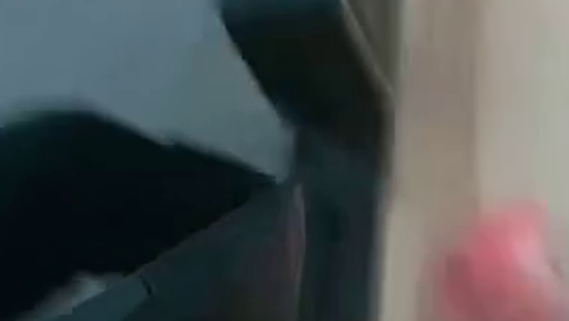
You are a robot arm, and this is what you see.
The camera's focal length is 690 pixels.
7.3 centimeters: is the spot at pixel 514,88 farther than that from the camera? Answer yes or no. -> yes
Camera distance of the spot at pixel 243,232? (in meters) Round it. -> 0.09 meters
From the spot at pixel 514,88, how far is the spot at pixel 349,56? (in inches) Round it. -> 2 inches
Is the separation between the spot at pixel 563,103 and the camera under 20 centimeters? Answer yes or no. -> yes
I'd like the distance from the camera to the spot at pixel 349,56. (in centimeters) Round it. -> 14 centimeters
